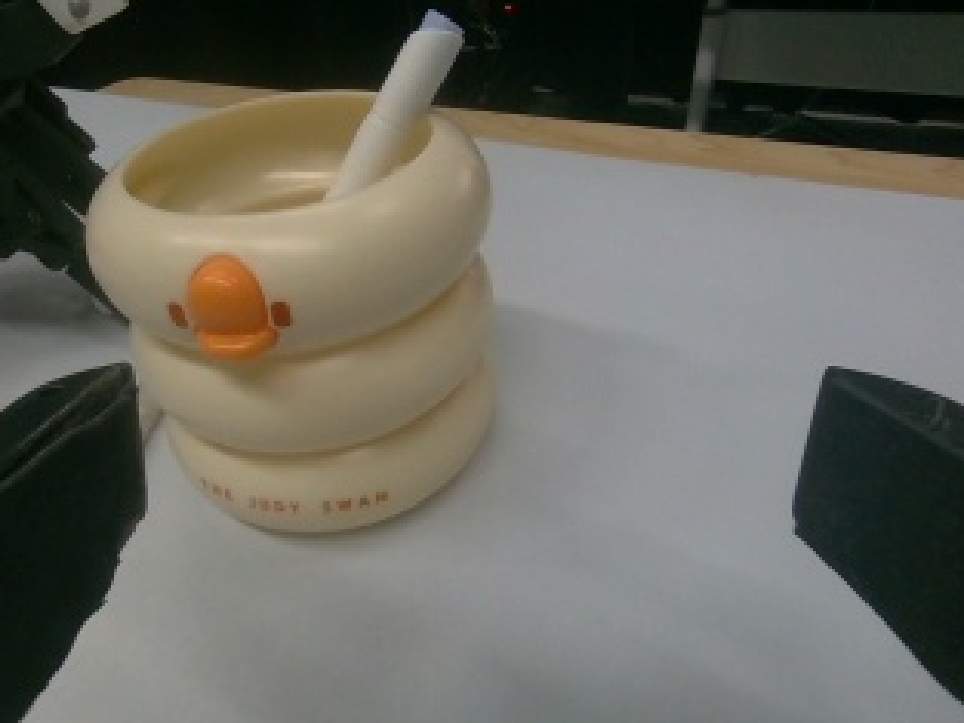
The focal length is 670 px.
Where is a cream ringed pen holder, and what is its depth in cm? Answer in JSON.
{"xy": [303, 299], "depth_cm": 13.7}
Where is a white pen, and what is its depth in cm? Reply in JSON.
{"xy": [435, 44], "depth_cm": 16.3}
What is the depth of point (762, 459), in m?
0.201
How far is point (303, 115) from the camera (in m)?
0.203
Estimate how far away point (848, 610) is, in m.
0.162
